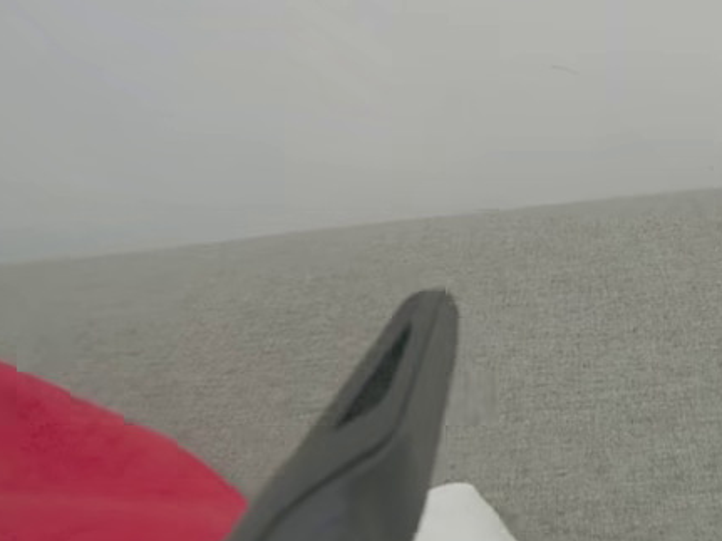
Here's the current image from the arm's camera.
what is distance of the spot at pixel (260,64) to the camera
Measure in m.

0.579 m

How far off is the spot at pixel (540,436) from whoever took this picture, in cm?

28.1 cm

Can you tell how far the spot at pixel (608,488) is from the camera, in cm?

25.7 cm

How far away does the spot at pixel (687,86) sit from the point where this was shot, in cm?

53.1 cm

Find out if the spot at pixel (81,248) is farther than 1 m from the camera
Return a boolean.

false

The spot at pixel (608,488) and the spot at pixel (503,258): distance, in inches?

5.8 in

